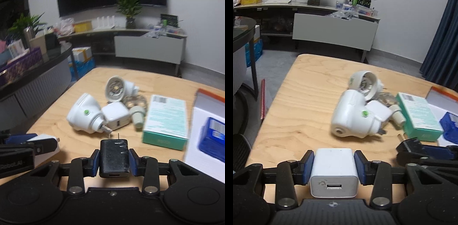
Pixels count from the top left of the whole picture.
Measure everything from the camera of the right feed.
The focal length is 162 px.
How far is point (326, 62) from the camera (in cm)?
39.5
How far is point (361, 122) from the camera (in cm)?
20.4
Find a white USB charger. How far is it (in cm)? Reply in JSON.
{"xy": [334, 171], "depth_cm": 11.3}
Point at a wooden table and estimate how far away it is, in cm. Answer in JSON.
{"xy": [313, 91], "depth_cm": 29.7}
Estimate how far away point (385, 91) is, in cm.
34.8
